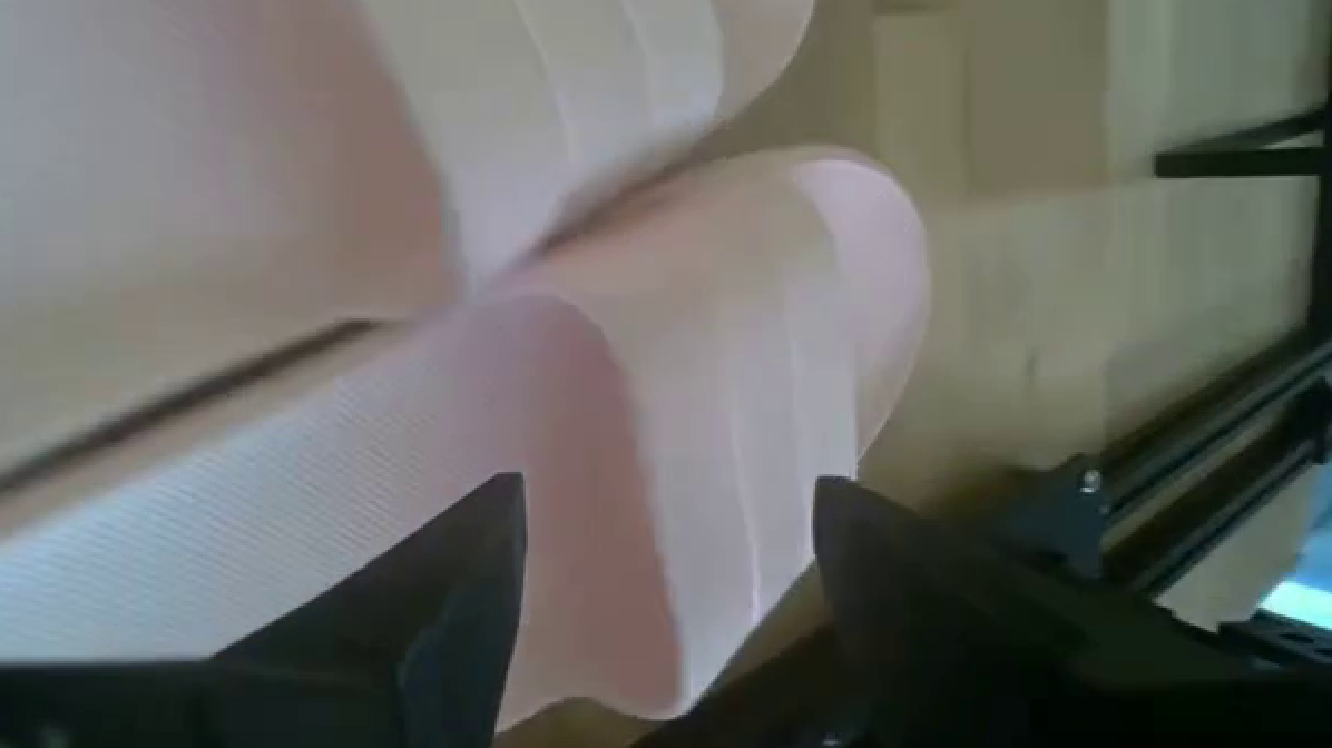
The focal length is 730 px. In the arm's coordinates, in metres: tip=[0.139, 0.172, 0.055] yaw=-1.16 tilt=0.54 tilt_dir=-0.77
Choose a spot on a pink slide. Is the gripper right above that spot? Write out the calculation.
Pink slide: pixel (671, 370)
Going straight down, the gripper lands at: (622, 472)
Gap right in the image ≈ 0.008 m
Gap up in the image ≈ 0.017 m
Image right, in the arm's axes = (cos(yaw), sin(yaw)) = (cos(-1.16), sin(-1.16)) = (0.399, -0.917)
Image up, in the arm's axes = (-sin(yaw), cos(yaw)) = (0.917, 0.399)
Move = gap right × image right + gap up × image up = 0.008 × (0.399, -0.917) + 0.017 × (0.917, 0.399) = (0.019, -0.001) m
New position = tip + move = (0.139, 0.172) + (0.019, -0.001) = (0.158, 0.171) m
Length of the move = √(0.019² + (-0.001)²) = 0.019 m
Lined up (within 0.02 m)? 0.019 < 0.02, so yes
